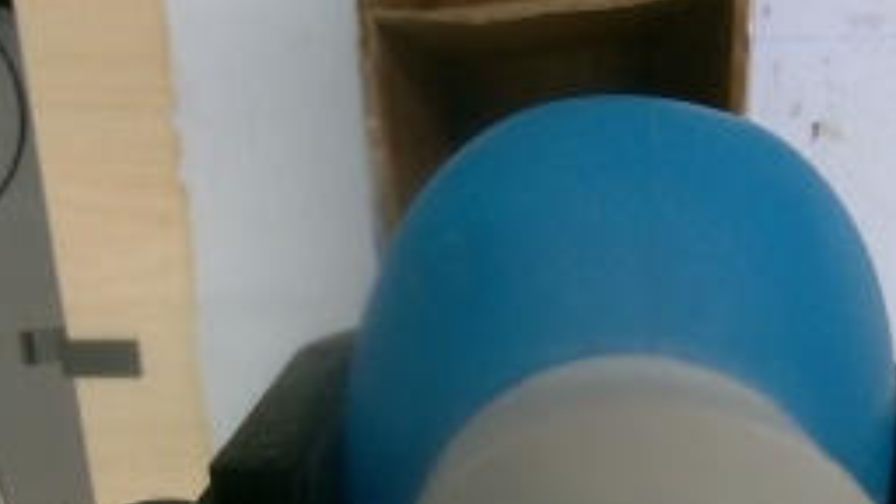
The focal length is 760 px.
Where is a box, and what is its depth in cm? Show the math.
Pixel: (526, 8)
Edges: (366, 75), (746, 50)
Apparent span = sqrt((746 - 366)**2 + (75 - 50)**2) = 381 px
Actual span ~ 9.9 cm
Distance from the camera = focal length * actual span / apparent span = 760 * 9.9 / 381 = 19.7 cm
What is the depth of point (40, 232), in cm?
103.0
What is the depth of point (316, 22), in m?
0.358
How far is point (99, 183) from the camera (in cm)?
39.2
